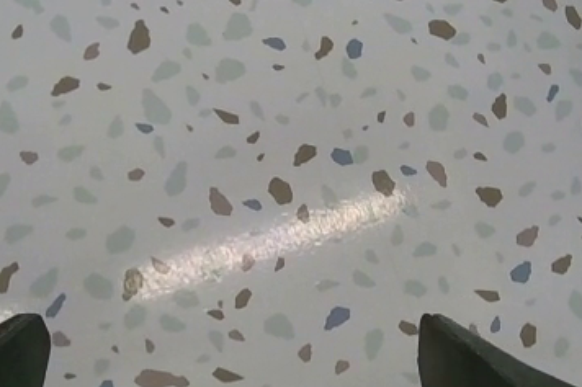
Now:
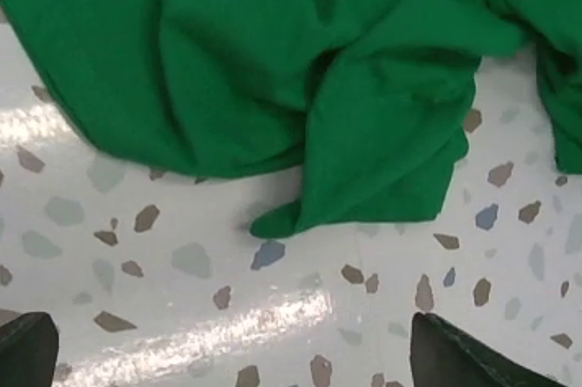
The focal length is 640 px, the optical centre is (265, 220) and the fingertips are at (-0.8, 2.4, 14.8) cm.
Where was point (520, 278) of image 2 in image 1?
[564, 320]
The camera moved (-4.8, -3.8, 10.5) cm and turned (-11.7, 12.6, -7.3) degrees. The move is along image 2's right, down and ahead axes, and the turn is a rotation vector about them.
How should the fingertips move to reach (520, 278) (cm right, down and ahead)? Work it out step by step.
In image 1: (564, 320)
Lens distortion: small
Corrected for the turn = (564, 320) rotated by (11.7, -12.6, 7.3) degrees = (398, 211)
Disparity in x = 398 - 520 = -122 px
Pixels from centre = 398 - 265 = 133 px
Depth = (focal length * move right - pixels from centre * move ahead) / disparity = (640 * (-4.8) - 133 * 10.5) / (-122) = (-3072 - 1396.5) / (-122) = -4468.5 / (-122) = 36.6 cm
Right of the camera = (x - centre x) * depth / focal length = (520 - 265) * 36.6 / 640 = 14.6 cm
Down from the camera = (y - centre y) * depth / focal length = (278 - 220) * 36.6 / 640 = 3.3 cm
From the fingertips = (right, down, depth) - fingertips = (14.6, 3.3, 36.6) - (-0.8, 2.4, 14.8) = (15.4, 0.9, 21.8) cm
Between the fingers? no
